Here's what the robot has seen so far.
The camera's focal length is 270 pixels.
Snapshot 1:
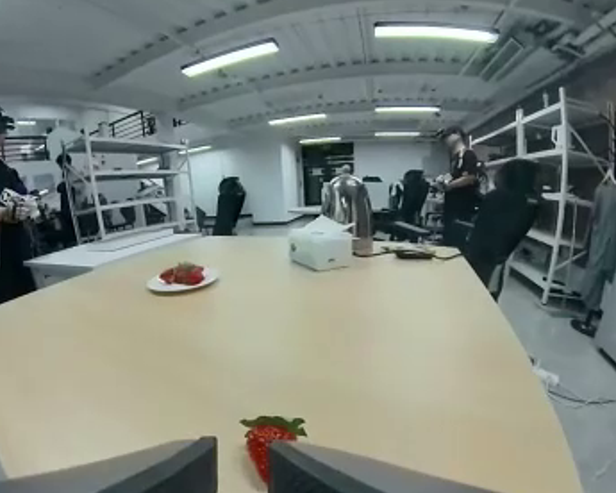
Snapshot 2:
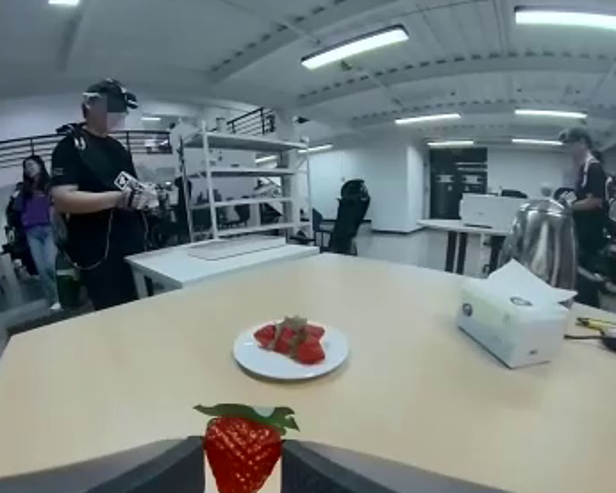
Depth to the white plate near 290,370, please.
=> It's 284mm away.
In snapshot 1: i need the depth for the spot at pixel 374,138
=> Depth: 5985mm.
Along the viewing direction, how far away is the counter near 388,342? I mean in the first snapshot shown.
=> Maybe 307mm.
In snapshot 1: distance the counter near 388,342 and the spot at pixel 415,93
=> approx 6007mm
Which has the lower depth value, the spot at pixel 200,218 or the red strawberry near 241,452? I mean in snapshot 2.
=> It's the red strawberry near 241,452.
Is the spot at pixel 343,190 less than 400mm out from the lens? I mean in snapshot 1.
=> no
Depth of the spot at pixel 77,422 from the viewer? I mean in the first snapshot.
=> It's 143mm away.
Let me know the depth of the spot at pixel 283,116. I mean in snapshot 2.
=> Around 4666mm.
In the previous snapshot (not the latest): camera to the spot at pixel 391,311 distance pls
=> Looks like 390mm.
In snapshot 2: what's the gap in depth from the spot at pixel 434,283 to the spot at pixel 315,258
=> Around 290mm deeper.
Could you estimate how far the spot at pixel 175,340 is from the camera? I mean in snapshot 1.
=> Its depth is about 296mm.
